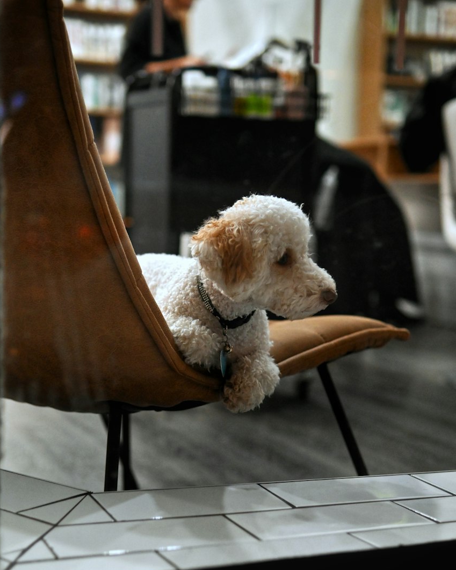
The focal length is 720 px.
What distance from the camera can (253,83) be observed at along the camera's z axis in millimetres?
2008

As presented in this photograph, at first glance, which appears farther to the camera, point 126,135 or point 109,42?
point 109,42

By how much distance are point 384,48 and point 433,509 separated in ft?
12.4

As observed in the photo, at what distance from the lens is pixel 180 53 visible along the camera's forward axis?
7.77 feet

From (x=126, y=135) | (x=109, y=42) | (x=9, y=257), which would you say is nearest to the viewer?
(x=9, y=257)

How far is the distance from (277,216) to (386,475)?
0.43 meters

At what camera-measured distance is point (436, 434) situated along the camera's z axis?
2.02m

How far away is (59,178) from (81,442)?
1.10 metres

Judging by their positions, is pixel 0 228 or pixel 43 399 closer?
pixel 0 228

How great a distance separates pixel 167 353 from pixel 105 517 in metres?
0.23

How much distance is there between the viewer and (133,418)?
2139mm

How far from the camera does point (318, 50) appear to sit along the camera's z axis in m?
1.53

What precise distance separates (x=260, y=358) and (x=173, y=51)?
145 cm

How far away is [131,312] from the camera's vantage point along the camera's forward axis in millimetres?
976

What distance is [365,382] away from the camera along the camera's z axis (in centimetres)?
248

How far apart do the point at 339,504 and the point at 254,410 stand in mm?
221

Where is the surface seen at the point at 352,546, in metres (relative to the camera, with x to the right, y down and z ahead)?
(0.15, 0.31, 0.87)

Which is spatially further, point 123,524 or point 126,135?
point 126,135

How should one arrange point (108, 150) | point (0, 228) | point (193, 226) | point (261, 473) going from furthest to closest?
point (108, 150)
point (261, 473)
point (193, 226)
point (0, 228)

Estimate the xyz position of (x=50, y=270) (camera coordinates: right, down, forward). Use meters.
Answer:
(-0.23, -0.02, 0.95)

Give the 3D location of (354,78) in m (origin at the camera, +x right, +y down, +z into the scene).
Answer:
(0.74, -1.22, 4.26)

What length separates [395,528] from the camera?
919 mm

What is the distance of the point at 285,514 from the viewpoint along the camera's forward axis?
37.0 inches
